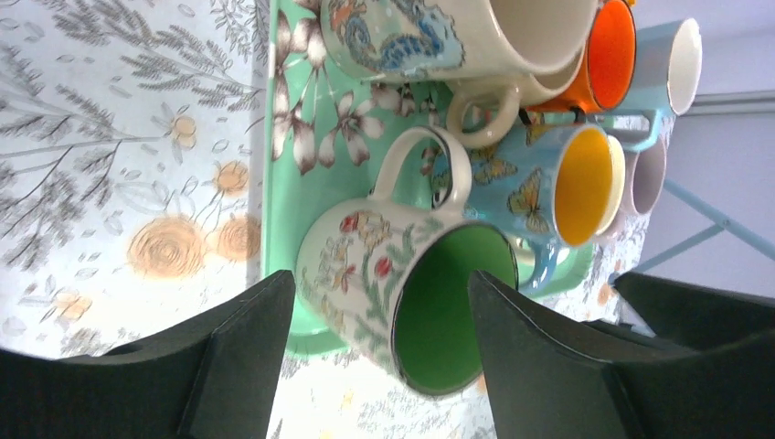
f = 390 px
Input: Which lies at a smaller distance from the gripper's fingertips, the tray located at (326, 107) or the light blue mug located at (668, 59)?
Output: the tray
Input: Should the gripper translate right or left in the image frame to increase separation from the handle located at (410, 137)?
Output: left
Input: To bring the light blue mug located at (668, 59) over to the handle located at (410, 137), does the robot need to move it down or up in the image?
Output: down
